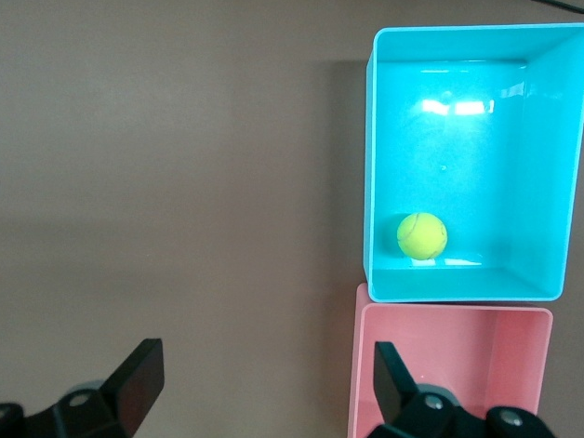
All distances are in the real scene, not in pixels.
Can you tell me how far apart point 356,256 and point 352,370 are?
0.181m

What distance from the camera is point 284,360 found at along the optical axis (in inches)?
22.49

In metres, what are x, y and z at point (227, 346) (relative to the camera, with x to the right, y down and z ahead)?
(-0.102, 0.202, 0.570)

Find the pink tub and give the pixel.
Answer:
(367,385)

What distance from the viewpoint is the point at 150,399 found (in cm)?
13.8

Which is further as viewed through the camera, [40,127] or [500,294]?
[40,127]

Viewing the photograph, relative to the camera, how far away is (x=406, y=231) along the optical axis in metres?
0.490

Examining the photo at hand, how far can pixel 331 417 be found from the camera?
58.5 centimetres

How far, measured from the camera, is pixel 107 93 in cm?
51.2

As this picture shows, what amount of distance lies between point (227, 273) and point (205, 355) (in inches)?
5.60

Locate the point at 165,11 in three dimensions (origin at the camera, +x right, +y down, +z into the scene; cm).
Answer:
(-17.3, -28.5, 49.2)

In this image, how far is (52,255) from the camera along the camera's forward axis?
55.3 centimetres

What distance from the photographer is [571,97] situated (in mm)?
418

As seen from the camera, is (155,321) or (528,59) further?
(155,321)

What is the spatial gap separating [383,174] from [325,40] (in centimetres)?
20.3

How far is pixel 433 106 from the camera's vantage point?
505 millimetres

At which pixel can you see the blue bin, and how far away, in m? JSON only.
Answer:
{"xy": [369, 162], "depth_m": 0.466}

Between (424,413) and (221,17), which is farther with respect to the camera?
(221,17)

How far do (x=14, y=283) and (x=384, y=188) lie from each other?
1.933 feet
